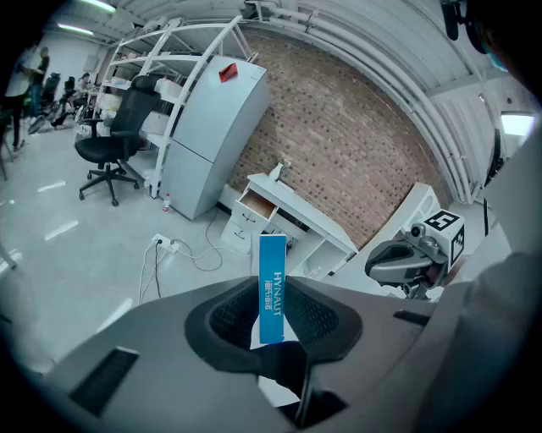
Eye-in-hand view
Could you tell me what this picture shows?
A wide-angle view from a gripper holding a slim blue box in a workshop-like room with a brick wall, a white desk, a fridge-like cabinet and a black office chair.
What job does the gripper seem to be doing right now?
Holding a slim blue box
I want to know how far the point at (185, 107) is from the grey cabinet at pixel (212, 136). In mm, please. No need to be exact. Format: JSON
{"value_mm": 439}
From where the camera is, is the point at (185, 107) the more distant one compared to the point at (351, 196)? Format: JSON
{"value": false}
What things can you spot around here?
Blue box, gripper, office chair, white desk, tall cabinet, shelves, brick wall, cables
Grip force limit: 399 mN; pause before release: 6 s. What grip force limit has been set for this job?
The grip force limit is set to 399 mN.
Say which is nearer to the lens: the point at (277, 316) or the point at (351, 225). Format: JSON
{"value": "point at (277, 316)"}
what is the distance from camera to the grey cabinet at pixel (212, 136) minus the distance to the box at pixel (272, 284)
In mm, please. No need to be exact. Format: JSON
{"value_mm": 836}
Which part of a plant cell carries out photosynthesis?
The chloroplast
